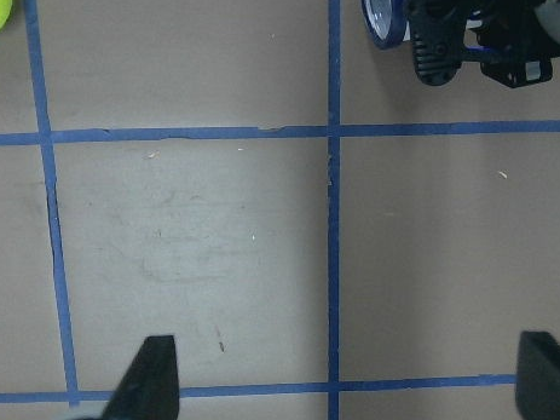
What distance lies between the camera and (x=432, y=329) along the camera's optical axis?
1.693ft

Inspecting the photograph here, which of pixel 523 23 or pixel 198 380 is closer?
pixel 523 23

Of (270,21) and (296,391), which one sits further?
(296,391)

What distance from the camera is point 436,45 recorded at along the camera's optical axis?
0.982ft

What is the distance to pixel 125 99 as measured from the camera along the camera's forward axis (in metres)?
0.47

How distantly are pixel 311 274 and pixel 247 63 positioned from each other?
0.622ft

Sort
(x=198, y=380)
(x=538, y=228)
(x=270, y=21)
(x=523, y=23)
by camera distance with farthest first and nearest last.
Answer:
(x=198, y=380)
(x=538, y=228)
(x=270, y=21)
(x=523, y=23)

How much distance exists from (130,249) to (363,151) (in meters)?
0.22

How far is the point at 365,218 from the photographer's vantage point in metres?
0.49

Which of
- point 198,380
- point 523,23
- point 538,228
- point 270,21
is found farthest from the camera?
point 198,380

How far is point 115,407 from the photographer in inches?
4.41

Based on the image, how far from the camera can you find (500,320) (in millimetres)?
514

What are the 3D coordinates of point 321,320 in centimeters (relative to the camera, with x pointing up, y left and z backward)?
(-10.0, -3.8, -51.4)

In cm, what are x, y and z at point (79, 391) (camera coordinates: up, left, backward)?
(-16.7, 18.4, -53.0)

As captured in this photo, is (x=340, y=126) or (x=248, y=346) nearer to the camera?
(x=340, y=126)

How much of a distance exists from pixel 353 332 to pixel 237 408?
0.13 metres

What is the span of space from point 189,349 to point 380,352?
0.576ft

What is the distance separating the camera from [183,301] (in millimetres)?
510

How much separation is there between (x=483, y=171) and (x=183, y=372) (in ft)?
1.06

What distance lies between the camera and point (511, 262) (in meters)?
0.50

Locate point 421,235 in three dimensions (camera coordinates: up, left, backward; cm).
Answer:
(-2.2, -12.5, -49.6)

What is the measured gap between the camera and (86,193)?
1.602ft

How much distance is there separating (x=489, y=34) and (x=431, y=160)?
166 millimetres
